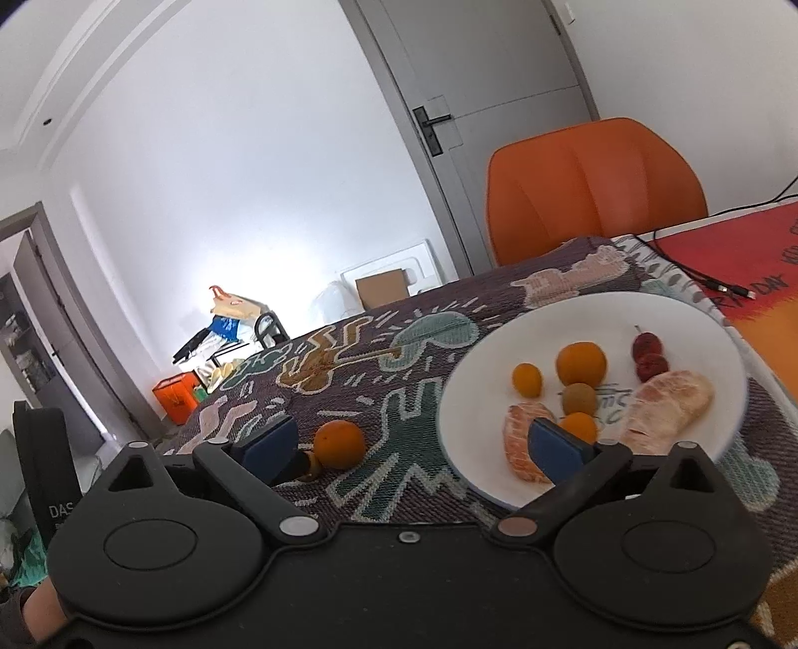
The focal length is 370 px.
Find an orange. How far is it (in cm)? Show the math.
Pixel: (339, 445)
Endpoints: (337, 470), (341, 419)
Apparent span = sqrt((341 - 337)^2 + (470 - 419)^2) = 51 px
True span ≈ 4.0 cm
Depth = focal length * true span / apparent span = 370 * 4.0 / 51 = 29.0 cm
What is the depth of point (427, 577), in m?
0.046
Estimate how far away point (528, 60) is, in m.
1.253
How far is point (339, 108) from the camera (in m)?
1.451
